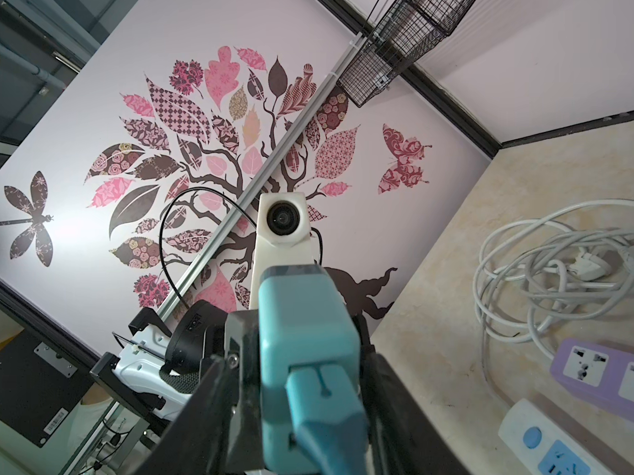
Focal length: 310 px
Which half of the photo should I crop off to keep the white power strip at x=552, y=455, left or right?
Left.
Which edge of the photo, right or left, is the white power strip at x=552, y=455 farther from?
Left.
